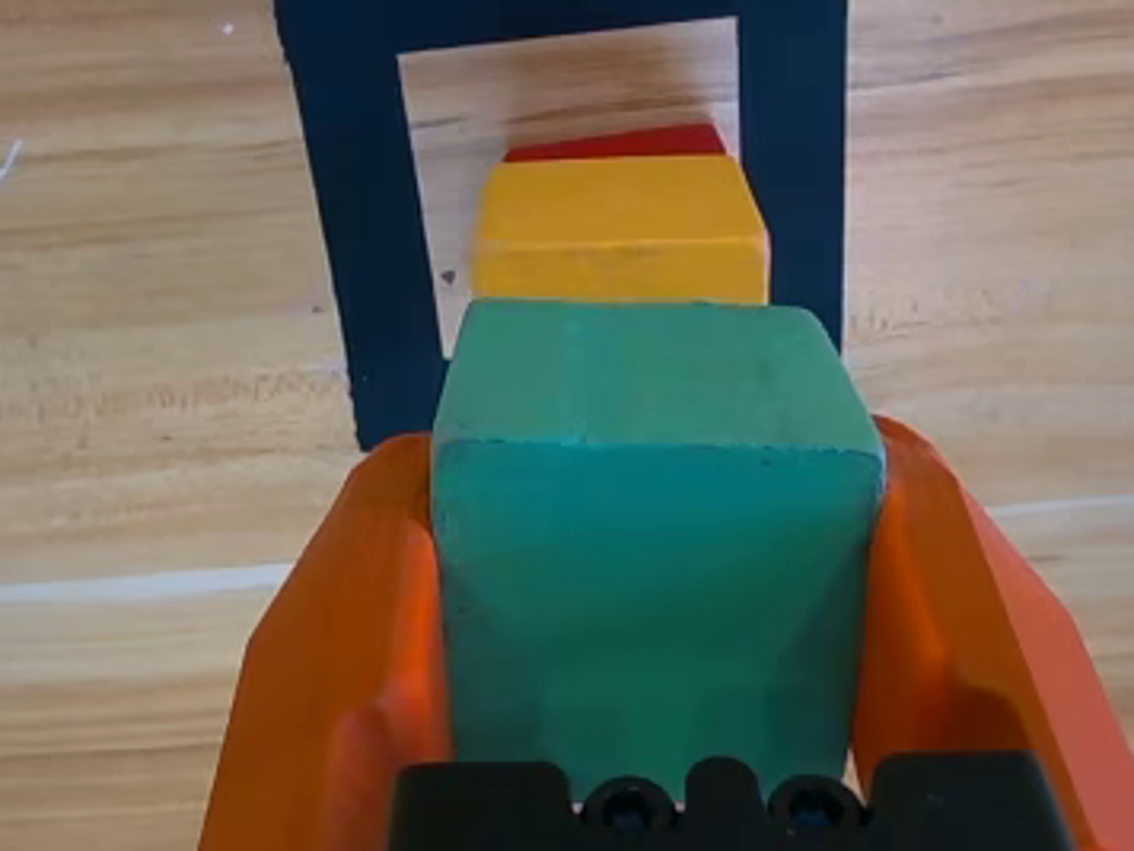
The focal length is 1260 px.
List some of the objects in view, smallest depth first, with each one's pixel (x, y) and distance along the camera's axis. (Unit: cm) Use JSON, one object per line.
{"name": "yellow block", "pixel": [619, 227], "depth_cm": 16.9}
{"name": "red block", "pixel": [702, 138], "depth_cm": 23.3}

